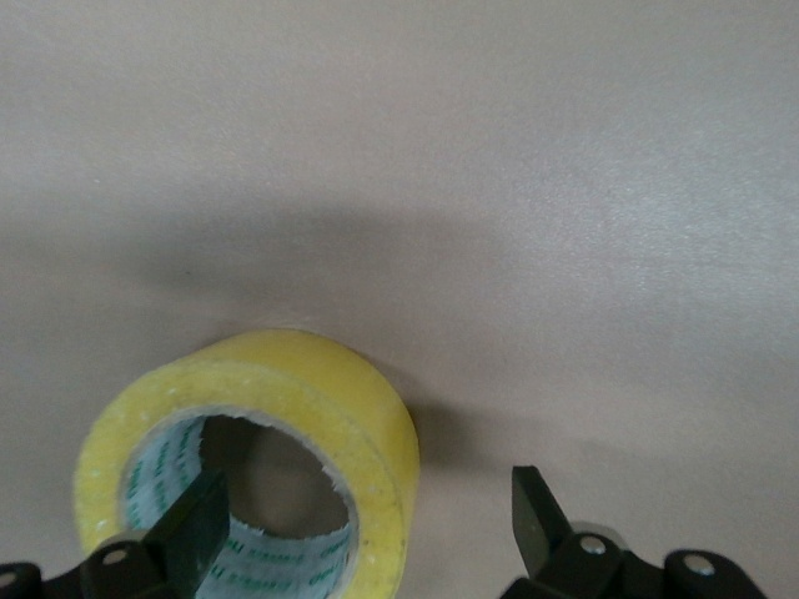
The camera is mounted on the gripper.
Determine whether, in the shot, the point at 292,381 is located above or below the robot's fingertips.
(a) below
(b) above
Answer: b
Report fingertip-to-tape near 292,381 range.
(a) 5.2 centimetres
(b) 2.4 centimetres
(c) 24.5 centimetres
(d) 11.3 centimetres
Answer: a
